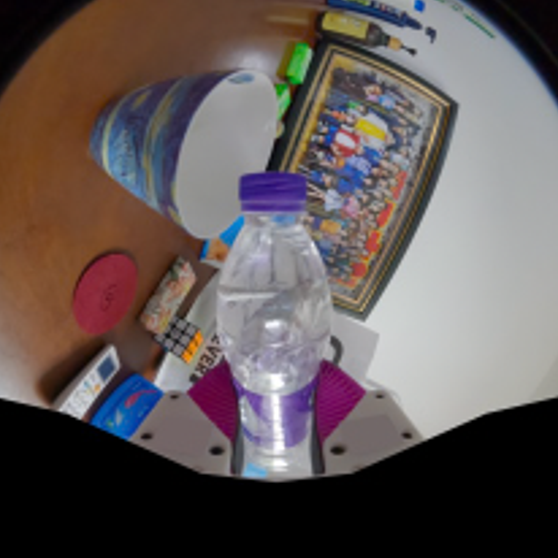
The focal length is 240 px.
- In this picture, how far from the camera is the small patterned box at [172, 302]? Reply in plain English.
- Roughly 11.6 inches.
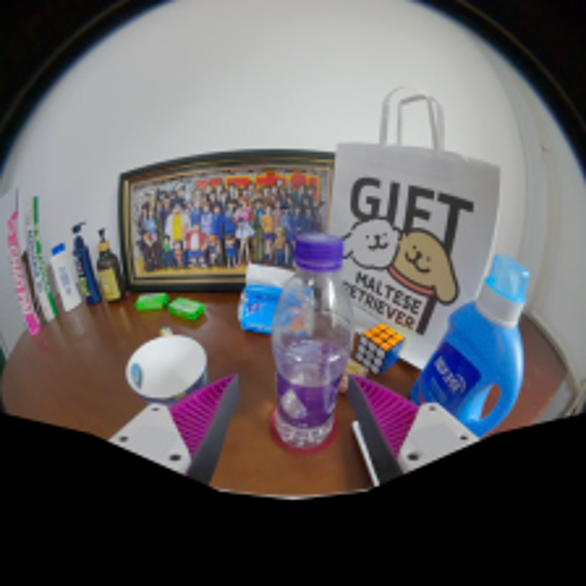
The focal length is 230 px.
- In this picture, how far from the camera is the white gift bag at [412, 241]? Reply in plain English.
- Roughly 11.9 inches.
